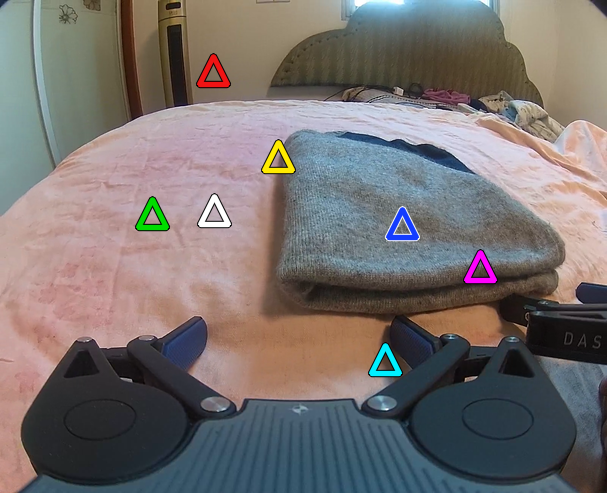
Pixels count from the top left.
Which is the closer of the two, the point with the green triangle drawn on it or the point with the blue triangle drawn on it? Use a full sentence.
The nearer to the camera, of the point with the green triangle drawn on it and the point with the blue triangle drawn on it, is the point with the blue triangle drawn on it.

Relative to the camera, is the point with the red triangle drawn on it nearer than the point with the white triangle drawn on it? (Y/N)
N.

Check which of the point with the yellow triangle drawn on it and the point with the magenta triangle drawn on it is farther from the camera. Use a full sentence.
Between the point with the magenta triangle drawn on it and the point with the yellow triangle drawn on it, the one that lies farther from the camera is the point with the yellow triangle drawn on it.

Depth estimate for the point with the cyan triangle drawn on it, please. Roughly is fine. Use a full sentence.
The depth of the point with the cyan triangle drawn on it is 13 centimetres.

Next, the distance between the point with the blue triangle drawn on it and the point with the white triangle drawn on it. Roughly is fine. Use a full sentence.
The distance of the point with the blue triangle drawn on it from the point with the white triangle drawn on it is about 15 centimetres.

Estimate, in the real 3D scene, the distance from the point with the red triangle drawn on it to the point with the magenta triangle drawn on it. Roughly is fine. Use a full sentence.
The point with the red triangle drawn on it and the point with the magenta triangle drawn on it sit about 152 centimetres from each other.

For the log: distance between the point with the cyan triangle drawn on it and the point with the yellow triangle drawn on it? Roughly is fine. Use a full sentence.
The 3D distance between the point with the cyan triangle drawn on it and the point with the yellow triangle drawn on it comes to 28 centimetres.

